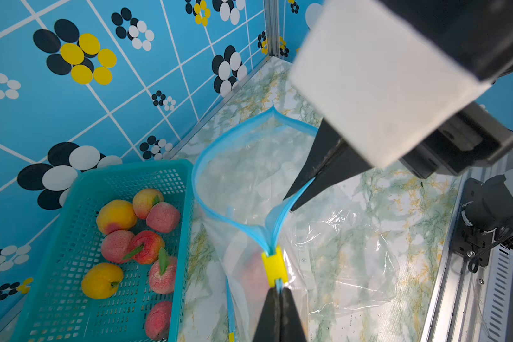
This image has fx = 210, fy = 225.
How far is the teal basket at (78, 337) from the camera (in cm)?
39.4
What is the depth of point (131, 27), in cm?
42.9
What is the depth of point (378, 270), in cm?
46.2
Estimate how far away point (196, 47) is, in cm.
57.7
